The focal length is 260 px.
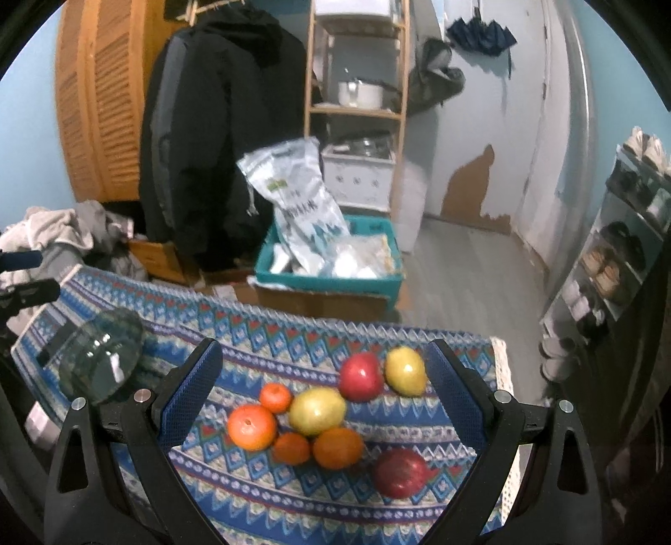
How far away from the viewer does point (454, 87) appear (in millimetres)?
532

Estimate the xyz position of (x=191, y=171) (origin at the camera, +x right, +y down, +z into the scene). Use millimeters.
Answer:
(-333, -250, 556)

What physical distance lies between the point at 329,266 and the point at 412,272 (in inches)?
25.58

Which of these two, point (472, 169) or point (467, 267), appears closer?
point (467, 267)

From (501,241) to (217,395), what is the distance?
174.1 cm

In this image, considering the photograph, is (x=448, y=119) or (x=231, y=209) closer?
(x=231, y=209)

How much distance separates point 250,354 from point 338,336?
0.492 ft

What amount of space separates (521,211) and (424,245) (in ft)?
2.741

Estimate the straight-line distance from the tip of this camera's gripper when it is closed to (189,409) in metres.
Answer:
0.075

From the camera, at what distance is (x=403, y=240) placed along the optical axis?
48.07 inches

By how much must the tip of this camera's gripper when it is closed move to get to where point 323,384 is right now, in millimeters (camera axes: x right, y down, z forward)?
(-3, 138, 243)

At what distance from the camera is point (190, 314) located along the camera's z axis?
1.404 feet

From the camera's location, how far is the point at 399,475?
21.5 centimetres

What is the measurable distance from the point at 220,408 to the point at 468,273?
121.5cm

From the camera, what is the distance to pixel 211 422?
305mm

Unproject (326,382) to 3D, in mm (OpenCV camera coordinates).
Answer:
(3, 172, 375)

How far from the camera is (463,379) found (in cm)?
7.7

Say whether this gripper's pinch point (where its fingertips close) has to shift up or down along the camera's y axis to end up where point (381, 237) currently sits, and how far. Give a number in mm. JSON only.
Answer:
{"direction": "up", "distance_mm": 109}

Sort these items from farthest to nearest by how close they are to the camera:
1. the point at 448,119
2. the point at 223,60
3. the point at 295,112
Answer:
the point at 448,119 → the point at 295,112 → the point at 223,60

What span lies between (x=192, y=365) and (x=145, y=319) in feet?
1.621

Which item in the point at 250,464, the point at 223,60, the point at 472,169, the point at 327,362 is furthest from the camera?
the point at 472,169

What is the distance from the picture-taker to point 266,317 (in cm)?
44.3

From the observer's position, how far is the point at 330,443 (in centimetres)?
25.6

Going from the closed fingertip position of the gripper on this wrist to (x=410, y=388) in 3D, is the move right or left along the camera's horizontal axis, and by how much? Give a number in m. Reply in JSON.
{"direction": "right", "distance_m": 0.121}

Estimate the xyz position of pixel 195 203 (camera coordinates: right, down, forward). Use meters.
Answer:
(-0.348, -0.182, 0.622)

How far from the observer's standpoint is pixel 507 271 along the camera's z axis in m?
1.163

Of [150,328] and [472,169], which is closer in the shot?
[150,328]
